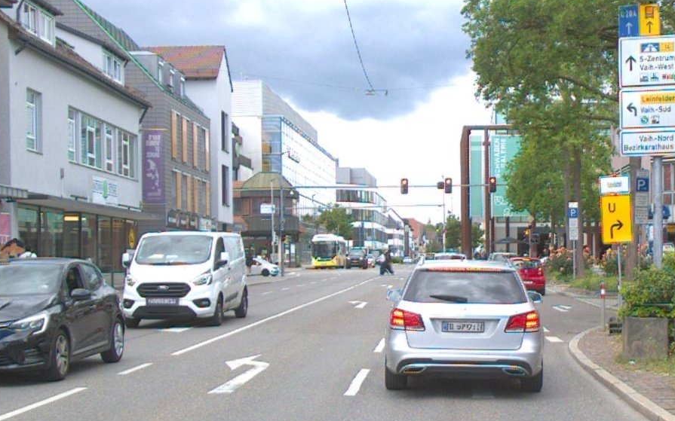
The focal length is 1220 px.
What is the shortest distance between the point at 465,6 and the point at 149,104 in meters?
31.6

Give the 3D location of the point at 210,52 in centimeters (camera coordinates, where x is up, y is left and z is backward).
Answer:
(930, 773, -7726)

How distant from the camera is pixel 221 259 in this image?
26.7 m

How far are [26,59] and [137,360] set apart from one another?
25.5m

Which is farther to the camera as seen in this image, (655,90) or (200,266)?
(200,266)

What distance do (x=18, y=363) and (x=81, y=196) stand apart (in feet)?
107

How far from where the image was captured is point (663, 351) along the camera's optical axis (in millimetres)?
16407

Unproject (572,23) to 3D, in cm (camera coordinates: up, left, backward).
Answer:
(396, -518, -2677)

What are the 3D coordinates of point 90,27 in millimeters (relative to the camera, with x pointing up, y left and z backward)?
(8376, 11772, -60904)

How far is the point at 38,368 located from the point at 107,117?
36582 millimetres

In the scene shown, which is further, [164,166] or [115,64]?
[164,166]

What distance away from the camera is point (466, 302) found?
13.0 meters

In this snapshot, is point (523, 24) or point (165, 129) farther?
point (165, 129)

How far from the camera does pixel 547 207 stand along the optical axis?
232 feet

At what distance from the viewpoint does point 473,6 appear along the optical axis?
31.6m

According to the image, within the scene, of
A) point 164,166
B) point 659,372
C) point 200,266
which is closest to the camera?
point 659,372

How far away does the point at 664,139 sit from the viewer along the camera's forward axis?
24239mm

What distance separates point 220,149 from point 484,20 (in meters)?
48.0

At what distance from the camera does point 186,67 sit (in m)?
75.9

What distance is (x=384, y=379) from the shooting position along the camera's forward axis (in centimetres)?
1514

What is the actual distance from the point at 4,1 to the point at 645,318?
2651cm

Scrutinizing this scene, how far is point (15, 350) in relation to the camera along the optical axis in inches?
581

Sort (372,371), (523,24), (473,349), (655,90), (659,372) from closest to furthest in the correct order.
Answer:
1. (473,349)
2. (659,372)
3. (372,371)
4. (655,90)
5. (523,24)
